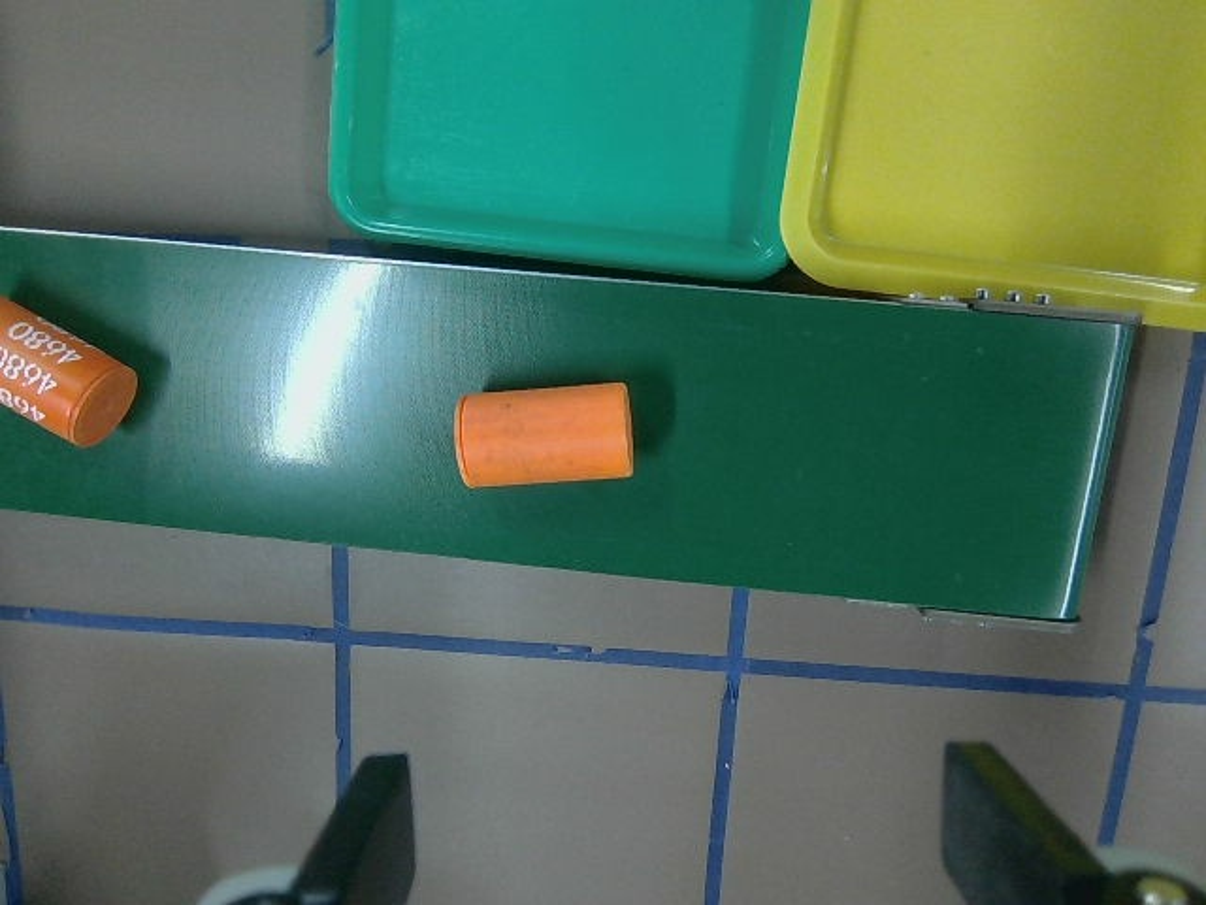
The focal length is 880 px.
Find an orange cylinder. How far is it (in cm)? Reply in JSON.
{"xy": [61, 381], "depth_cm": 42.0}
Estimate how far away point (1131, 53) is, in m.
0.448
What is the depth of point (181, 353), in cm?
44.6
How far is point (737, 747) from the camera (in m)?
0.547
